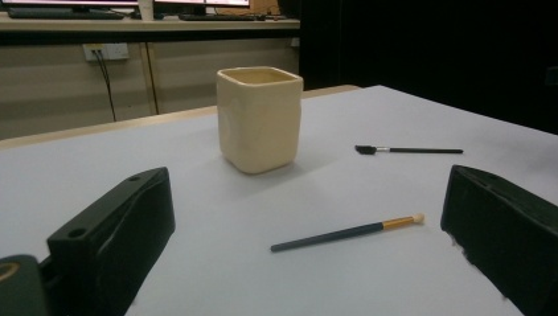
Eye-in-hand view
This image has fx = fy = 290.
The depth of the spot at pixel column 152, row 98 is 147 cm.
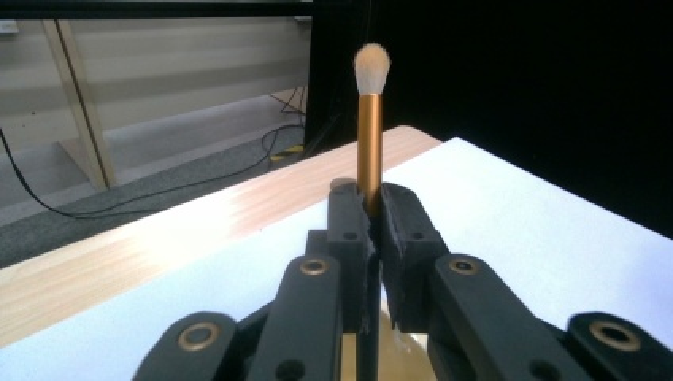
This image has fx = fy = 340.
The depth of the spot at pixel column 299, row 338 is 5 cm.
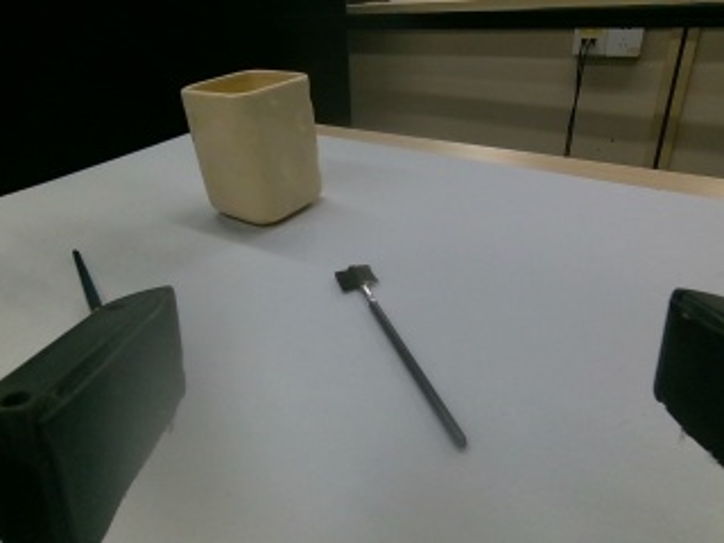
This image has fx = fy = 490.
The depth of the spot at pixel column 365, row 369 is 26 cm.
